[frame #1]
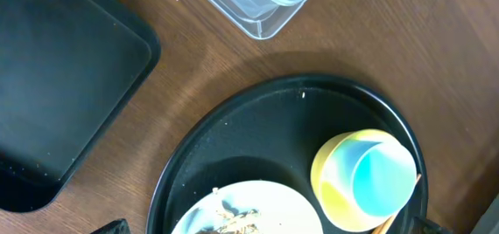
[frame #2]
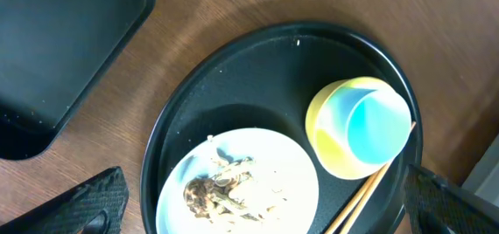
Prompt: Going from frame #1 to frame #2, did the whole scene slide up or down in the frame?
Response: up

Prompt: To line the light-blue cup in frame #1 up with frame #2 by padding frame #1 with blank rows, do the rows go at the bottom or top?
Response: bottom

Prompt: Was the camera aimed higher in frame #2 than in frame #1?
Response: no

